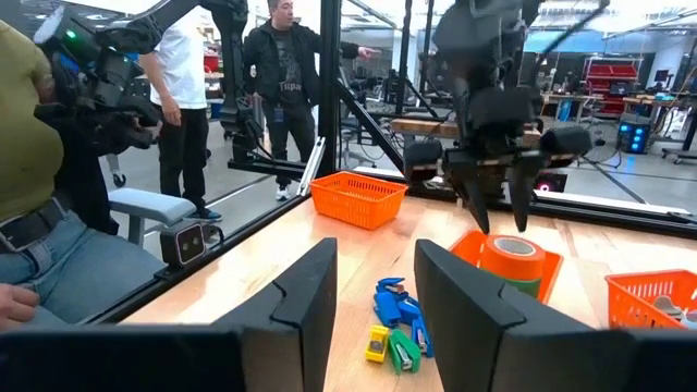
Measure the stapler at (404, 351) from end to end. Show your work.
Real span ≈ 3.7 cm
Opposite edges: (402, 332), (407, 370)
Span in the image = sqrt((407 - 402)^2 + (370 - 332)^2) = 38 px
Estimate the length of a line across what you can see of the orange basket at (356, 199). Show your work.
Real span ≈ 16.0 cm
Opposite edges: (312, 190), (399, 210)
Span in the image = sqrt((399 - 312)^2 + (210 - 190)^2) = 89 px
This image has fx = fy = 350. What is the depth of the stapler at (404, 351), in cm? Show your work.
Depth = focal length * real span / span in the image = 350 * 3.7 / 38 = 34.1 cm
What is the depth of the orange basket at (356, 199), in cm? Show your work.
Depth = focal length * real span / span in the image = 350 * 16.0 / 89 = 62.9 cm
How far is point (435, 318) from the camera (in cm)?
8.6
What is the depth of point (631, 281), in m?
0.375
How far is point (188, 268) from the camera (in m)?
0.450
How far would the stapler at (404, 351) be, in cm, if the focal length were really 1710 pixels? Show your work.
Depth = focal length * real span / span in the image = 1710 * 3.7 / 38 = 166.5 cm
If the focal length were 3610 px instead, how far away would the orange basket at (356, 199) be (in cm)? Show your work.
Depth = focal length * real span / span in the image = 3610 * 16.0 / 89 = 649.0 cm
